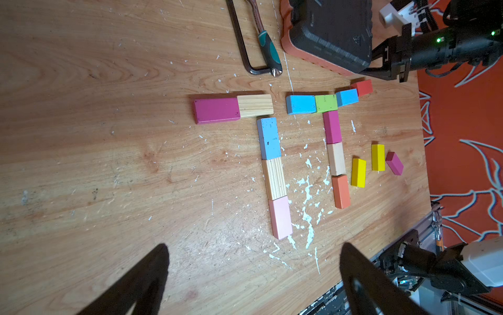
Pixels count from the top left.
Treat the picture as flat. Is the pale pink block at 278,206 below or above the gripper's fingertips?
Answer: The pale pink block at 278,206 appears above the gripper's fingertips in the picture.
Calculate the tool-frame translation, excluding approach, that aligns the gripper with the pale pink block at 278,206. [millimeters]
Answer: To line the gripper up with the pale pink block at 278,206 in its own frame, it should move 39 mm to the right and 110 mm down.
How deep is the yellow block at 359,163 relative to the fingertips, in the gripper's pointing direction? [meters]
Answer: Close to 0.269 m.
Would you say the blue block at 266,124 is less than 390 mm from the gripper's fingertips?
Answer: Yes.
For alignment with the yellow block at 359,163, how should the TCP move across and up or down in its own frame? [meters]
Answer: In the gripper's frame, pointing the fingers straight at the yellow block at 359,163 calls for a shift of 0.228 m to the right and 0.105 m down.
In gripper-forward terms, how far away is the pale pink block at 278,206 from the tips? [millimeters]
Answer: Close to 152 mm.
